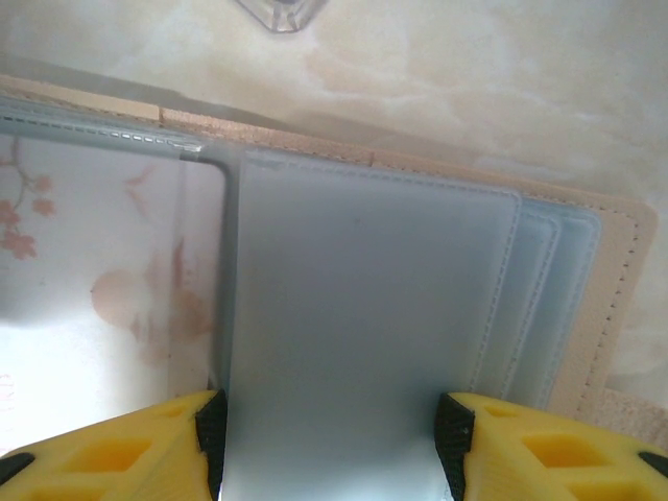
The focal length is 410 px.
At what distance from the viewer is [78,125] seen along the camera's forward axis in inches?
3.14

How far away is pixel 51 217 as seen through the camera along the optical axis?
0.080m

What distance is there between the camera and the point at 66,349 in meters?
0.085

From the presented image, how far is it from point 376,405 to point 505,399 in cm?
3.0

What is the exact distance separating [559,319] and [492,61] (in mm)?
56

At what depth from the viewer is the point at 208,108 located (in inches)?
3.32

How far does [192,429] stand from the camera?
7.4 cm

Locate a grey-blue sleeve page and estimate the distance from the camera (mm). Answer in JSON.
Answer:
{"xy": [344, 293], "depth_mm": 81}

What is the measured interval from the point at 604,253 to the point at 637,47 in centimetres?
4.1

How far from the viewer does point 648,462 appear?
0.197ft

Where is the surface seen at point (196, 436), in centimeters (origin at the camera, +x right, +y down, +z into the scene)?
(-2.6, 3.4, 7.6)

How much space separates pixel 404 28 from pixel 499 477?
8.3cm

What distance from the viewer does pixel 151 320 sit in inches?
3.31

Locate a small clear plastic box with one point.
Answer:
(280, 12)

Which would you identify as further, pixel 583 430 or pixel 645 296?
pixel 645 296

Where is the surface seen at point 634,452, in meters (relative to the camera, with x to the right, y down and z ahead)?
(0.046, 0.031, 0.063)

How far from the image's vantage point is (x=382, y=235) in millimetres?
79
